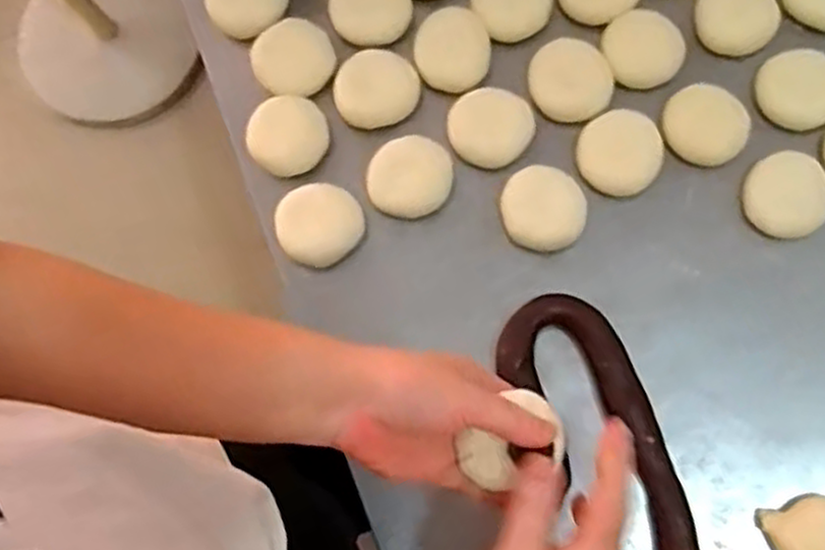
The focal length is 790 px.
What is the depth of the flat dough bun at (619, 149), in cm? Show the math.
Opposite edges: (574, 154), (665, 154)
Real size ~ 7.0 cm
Size in the image = 665 - 574 = 91 px
Depth = focal length * real size / size in the image = 790 * 7.0 / 91 = 60.8 cm
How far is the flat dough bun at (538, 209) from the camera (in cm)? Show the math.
Opposite edges: (541, 164), (541, 254)
Real size ~ 6.8 cm
Size in the image = 254 - 164 = 90 px
Depth = focal length * real size / size in the image = 790 * 6.8 / 90 = 59.7 cm
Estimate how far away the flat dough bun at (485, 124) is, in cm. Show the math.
Opposite edges: (446, 128), (536, 128)
Real size ~ 7.0 cm
Size in the image = 536 - 446 = 90 px
Depth = focal length * real size / size in the image = 790 * 7.0 / 90 = 61.4 cm
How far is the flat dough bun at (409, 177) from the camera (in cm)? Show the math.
Opposite edges: (365, 176), (454, 176)
Real size ~ 6.9 cm
Size in the image = 454 - 365 = 89 px
Depth = focal length * real size / size in the image = 790 * 6.9 / 89 = 61.2 cm
